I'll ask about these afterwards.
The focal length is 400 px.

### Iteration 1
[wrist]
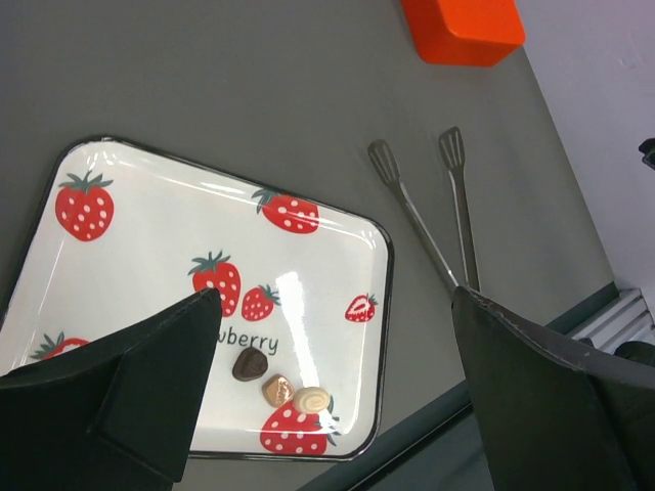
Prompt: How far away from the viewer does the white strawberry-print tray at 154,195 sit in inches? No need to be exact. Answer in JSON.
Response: {"value_in": 15}

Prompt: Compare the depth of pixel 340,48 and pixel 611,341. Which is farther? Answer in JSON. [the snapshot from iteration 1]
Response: {"value": "pixel 611,341"}

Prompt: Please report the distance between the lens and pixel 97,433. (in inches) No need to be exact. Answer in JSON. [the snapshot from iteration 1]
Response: {"value_in": 3}


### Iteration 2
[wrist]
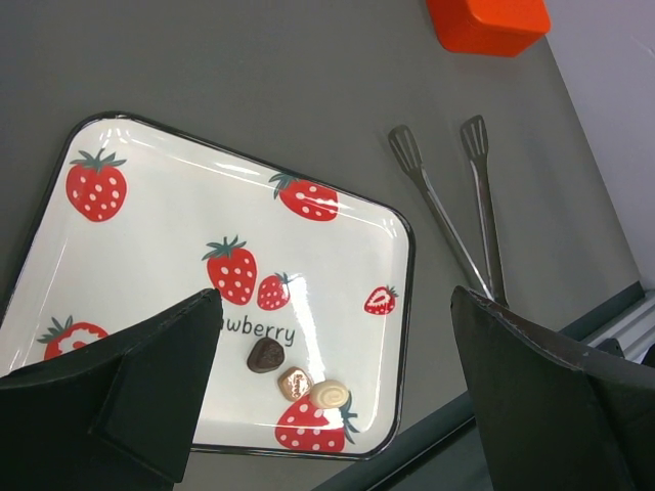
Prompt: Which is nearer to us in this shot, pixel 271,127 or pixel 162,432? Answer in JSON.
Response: {"value": "pixel 162,432"}

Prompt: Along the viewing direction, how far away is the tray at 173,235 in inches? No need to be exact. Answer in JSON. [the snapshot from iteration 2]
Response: {"value_in": 14}

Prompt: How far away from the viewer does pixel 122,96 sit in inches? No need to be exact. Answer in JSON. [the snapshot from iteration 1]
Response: {"value_in": 15}

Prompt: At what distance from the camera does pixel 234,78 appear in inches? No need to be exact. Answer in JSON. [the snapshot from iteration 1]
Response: {"value_in": 18}

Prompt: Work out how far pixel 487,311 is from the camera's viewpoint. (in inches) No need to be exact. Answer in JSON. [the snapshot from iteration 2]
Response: {"value_in": 4}

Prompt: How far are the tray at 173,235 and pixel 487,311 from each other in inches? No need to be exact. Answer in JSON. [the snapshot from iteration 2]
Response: {"value_in": 12}

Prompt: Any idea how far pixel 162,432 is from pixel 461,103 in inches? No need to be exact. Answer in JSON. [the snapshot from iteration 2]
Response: {"value_in": 23}

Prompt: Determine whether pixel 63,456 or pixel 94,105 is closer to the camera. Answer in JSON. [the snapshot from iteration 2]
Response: {"value": "pixel 63,456"}

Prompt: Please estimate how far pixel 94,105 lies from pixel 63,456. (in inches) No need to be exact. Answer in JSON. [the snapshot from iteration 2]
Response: {"value_in": 14}

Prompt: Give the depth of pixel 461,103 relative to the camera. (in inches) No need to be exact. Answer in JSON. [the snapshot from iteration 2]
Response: {"value_in": 23}

